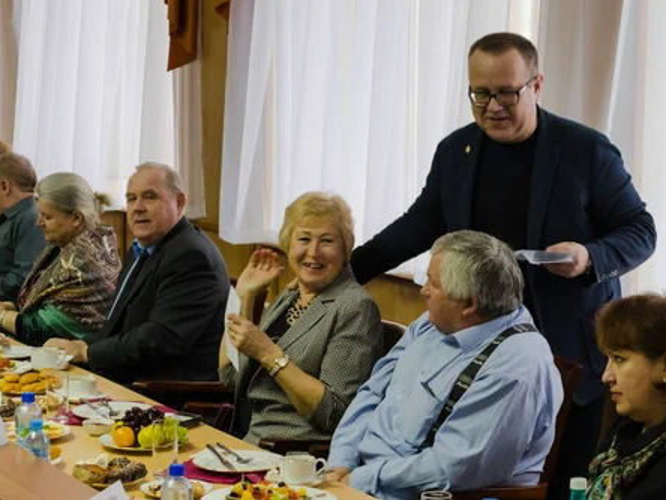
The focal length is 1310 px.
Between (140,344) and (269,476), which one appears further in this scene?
(140,344)

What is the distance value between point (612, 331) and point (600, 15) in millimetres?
1789

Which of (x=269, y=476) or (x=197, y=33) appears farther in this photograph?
(x=197, y=33)

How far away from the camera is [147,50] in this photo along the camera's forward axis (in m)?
6.71

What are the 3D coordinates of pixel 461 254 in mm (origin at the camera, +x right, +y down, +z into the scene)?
(298, 10, 3060)

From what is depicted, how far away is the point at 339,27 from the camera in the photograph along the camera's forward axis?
5384 mm

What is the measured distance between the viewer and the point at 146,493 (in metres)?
2.67

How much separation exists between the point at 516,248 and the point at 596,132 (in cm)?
37

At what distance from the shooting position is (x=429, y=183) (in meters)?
3.76

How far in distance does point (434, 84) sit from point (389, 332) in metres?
1.47

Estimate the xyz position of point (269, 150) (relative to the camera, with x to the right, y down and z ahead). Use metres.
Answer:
(-0.29, -0.44, 5.87)

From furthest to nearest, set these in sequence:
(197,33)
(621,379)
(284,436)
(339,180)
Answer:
(197,33) → (339,180) → (284,436) → (621,379)

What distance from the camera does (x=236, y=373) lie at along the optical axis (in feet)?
12.6

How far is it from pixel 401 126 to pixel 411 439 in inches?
84.5

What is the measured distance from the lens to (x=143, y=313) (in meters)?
4.37

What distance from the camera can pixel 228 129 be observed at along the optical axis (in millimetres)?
6123

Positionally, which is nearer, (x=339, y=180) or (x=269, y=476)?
(x=269, y=476)

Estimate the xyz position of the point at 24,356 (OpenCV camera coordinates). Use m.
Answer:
(-0.98, 0.34, 4.15)

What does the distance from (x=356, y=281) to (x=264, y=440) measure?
568mm

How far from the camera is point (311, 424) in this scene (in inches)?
141

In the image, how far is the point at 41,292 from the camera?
15.8ft

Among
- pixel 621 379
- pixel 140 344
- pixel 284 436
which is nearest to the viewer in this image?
pixel 621 379

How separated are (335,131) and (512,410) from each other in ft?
8.56
